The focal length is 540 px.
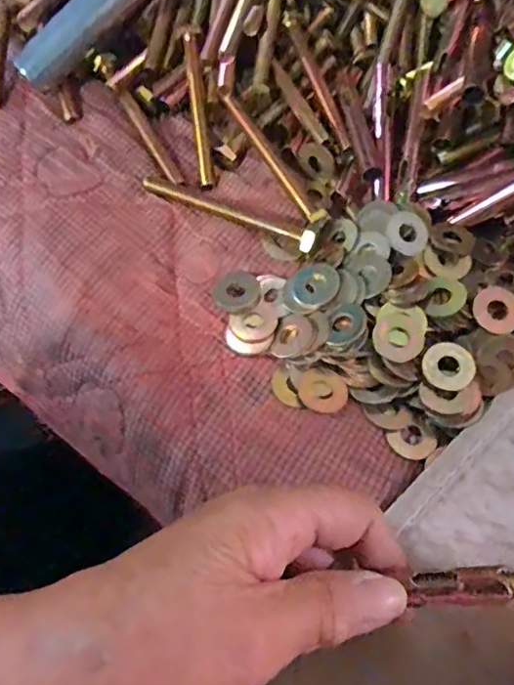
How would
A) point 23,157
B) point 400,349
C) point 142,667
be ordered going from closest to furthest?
point 142,667 < point 400,349 < point 23,157

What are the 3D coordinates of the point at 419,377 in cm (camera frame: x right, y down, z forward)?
(7.9, 1.7, 26.2)

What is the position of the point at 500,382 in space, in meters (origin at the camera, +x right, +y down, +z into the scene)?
(0.118, 0.019, 0.260)

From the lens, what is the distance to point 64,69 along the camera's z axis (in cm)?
33.1

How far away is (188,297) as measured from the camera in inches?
11.42

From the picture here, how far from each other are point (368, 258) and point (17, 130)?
22.3 cm

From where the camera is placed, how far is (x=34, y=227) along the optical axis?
1.015ft

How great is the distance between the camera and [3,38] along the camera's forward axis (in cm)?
34.4

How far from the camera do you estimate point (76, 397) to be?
11.52 inches

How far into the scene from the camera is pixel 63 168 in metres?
0.320

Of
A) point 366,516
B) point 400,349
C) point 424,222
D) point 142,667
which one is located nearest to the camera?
point 142,667

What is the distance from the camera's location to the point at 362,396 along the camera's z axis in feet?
0.874

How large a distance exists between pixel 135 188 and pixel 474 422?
0.733 ft

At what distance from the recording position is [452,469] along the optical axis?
9.55 inches

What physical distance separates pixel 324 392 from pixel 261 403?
0.104 feet

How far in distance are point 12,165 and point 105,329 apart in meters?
0.122

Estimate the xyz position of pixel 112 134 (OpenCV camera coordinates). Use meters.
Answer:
(-0.087, -0.126, 0.335)

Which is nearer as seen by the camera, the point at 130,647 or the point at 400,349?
the point at 130,647

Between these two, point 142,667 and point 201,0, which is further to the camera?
point 201,0

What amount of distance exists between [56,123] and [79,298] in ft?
0.405

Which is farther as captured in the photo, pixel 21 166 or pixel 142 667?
pixel 21 166

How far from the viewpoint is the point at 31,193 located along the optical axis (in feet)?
1.034

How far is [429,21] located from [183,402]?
0.890 ft
